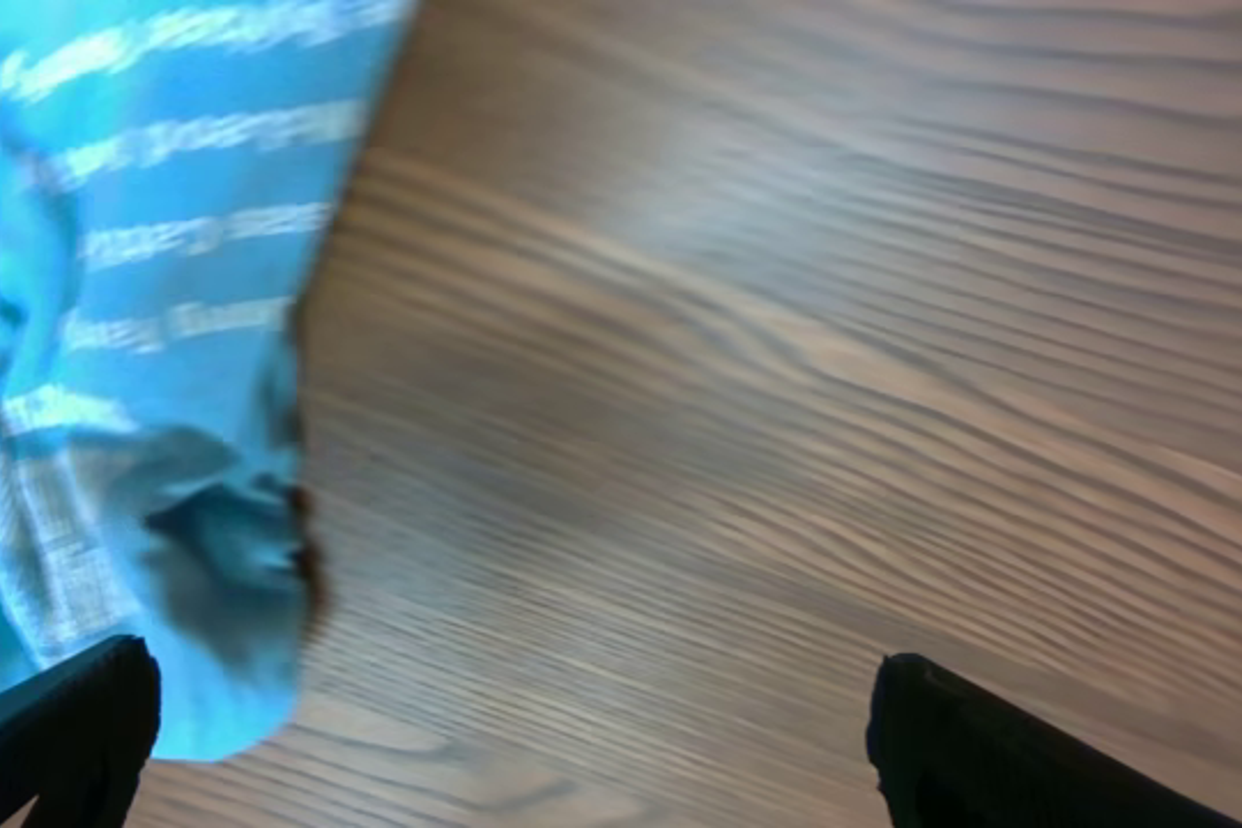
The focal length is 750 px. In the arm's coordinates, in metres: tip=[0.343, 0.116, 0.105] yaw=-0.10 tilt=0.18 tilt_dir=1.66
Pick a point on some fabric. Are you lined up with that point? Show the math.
Fabric: at (65, 169)
Where the gripper would land: (531, 425)
Error right in the picture ≈ -0.104 m
Error up in the picture ≈ 0.065 m
Picture right, in the arm's axes = (cos(yaw), sin(yaw)) = (cos(-0.10), sin(-0.10)) = (0.995, -0.100)
Picture up, in the arm's axes = (-sin(yaw), cos(yaw)) = (0.100, 0.995)
Move = error right × picture right + error up × picture up = -0.104 × (0.995, -0.100) + 0.065 × (0.100, 0.995) = (-0.097, 0.075) m
New position = tip + move = (0.343, 0.116) + (-0.097, 0.075) = (0.246, 0.191) m
Distance to move = √((-0.097)² + 0.075²) = 0.123 m
Lined up (within 0.02 m)? 0.123 ≥ 0.02, so no
